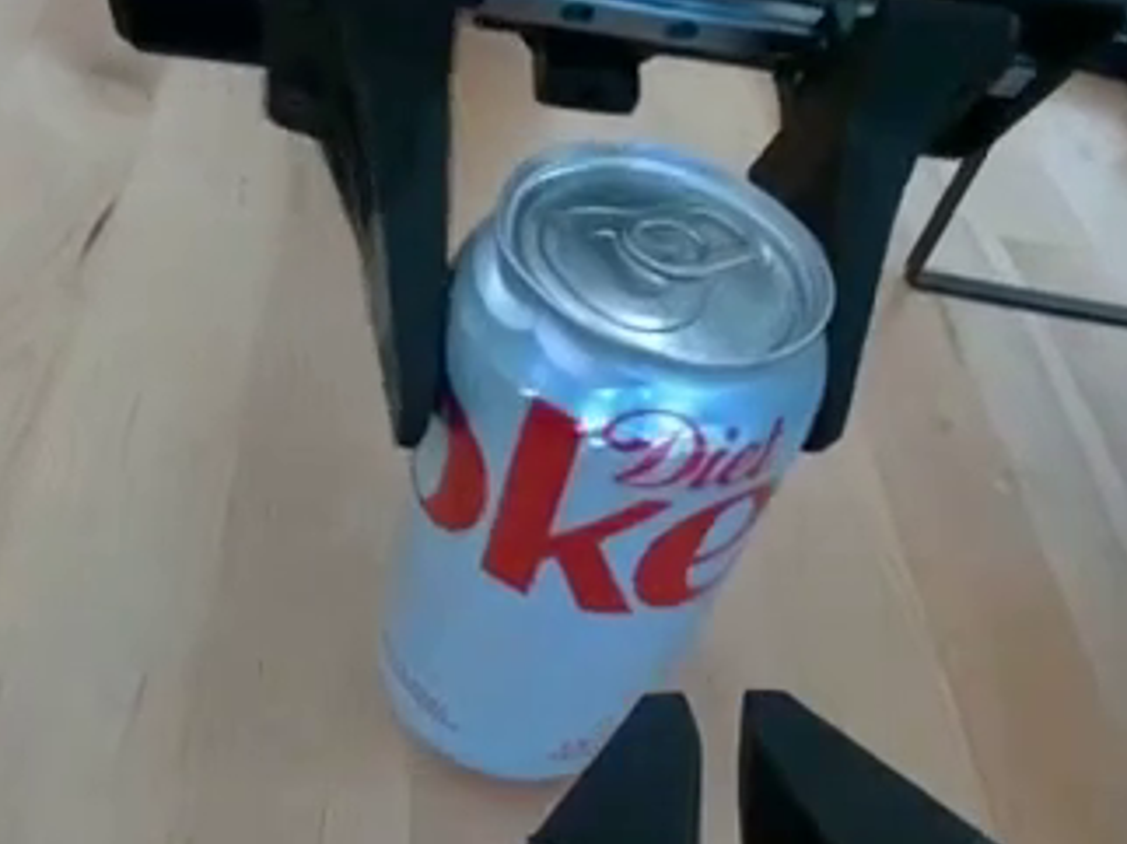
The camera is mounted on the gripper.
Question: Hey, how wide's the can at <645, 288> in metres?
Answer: 0.054

